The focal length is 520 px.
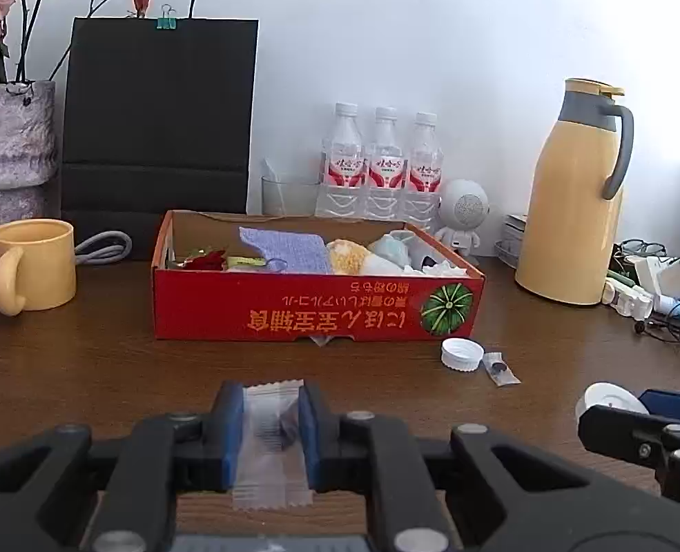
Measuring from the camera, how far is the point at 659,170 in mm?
920

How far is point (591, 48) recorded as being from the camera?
2.653 feet

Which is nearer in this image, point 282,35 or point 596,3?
point 282,35

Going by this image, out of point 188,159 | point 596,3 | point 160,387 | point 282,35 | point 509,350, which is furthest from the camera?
point 596,3

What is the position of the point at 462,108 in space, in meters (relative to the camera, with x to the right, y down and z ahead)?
(0.205, -0.271, 0.801)

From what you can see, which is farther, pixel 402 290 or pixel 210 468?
pixel 402 290

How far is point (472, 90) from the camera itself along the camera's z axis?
0.794m

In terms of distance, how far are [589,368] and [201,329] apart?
404mm

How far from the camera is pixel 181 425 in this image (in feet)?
0.314

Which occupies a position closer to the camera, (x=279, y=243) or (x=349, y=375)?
(x=349, y=375)

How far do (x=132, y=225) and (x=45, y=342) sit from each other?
0.877ft

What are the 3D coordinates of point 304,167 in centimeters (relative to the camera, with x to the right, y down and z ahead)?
(-5.3, -16.8, 78.4)

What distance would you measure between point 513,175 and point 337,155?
0.333m

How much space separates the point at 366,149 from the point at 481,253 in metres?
0.288

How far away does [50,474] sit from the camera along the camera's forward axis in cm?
6.9

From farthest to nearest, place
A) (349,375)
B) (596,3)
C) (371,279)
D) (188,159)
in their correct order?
(596,3), (188,159), (371,279), (349,375)

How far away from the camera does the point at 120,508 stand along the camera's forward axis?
0.064 m

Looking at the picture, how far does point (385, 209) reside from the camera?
2.536 ft

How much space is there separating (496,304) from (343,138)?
0.321 metres

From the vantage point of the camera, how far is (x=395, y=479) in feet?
0.256

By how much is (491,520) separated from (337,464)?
1.31 inches

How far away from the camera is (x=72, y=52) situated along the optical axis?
0.562m

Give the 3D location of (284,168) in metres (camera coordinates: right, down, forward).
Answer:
(-0.084, -0.165, 0.779)
